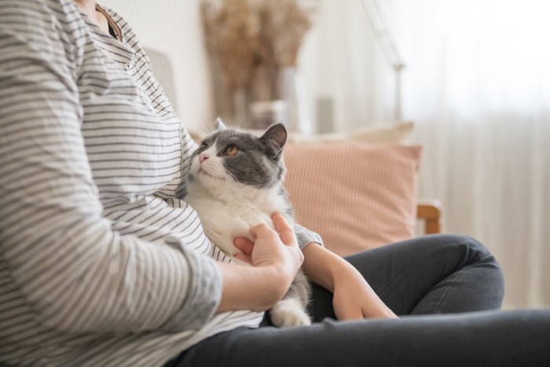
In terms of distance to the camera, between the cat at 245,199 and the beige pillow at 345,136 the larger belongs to the beige pillow.
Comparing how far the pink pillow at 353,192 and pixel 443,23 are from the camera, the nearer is the pink pillow at 353,192.
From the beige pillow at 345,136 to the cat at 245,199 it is 0.5 metres.
